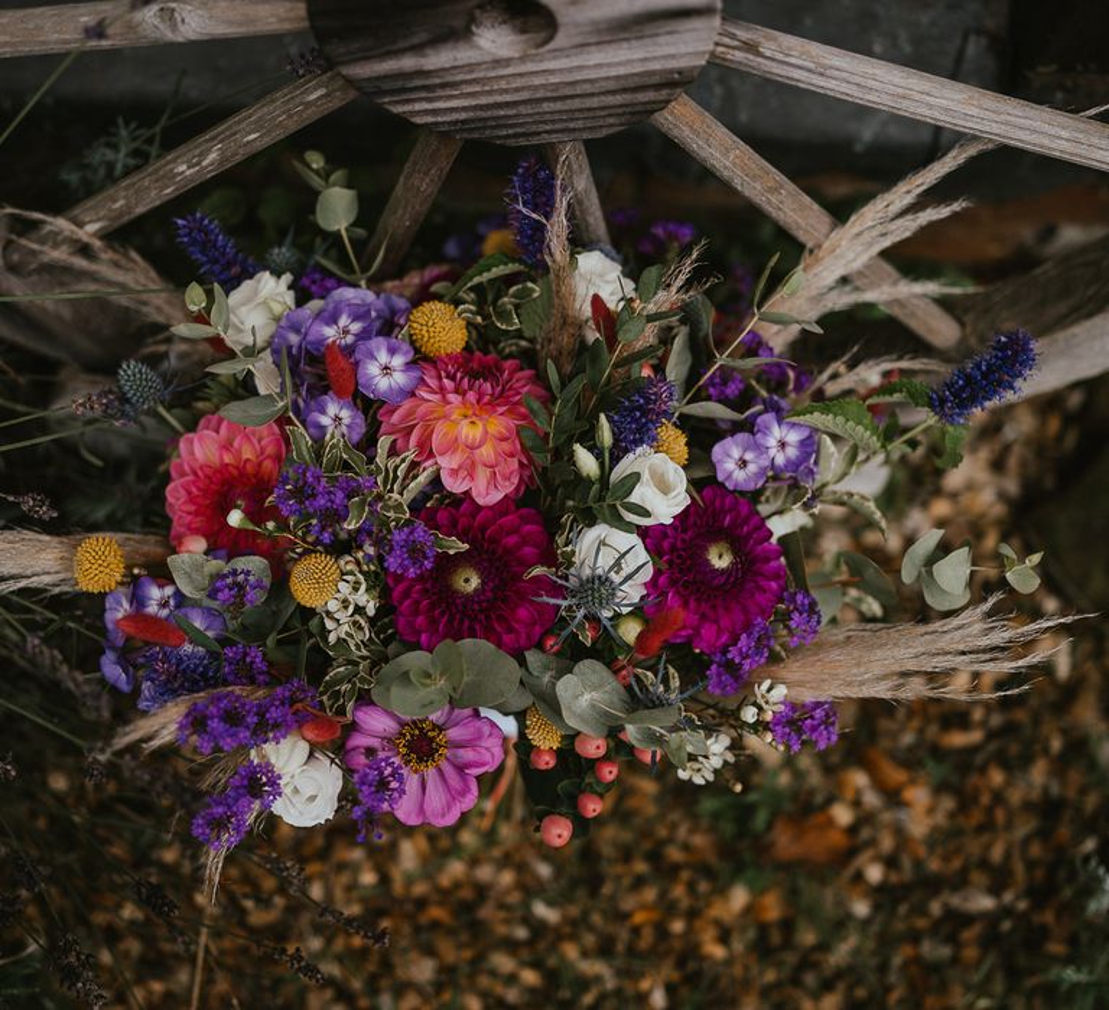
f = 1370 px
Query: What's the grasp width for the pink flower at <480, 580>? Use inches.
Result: 3.1 inches
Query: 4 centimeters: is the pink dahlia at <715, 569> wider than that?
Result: yes
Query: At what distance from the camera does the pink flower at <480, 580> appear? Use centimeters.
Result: 63.2 centimeters
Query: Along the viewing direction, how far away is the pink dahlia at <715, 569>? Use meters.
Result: 0.639 meters
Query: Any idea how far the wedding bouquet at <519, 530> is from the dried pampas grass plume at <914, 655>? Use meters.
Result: 0.193 meters
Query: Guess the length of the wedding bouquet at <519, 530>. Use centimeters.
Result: 45.2 centimeters
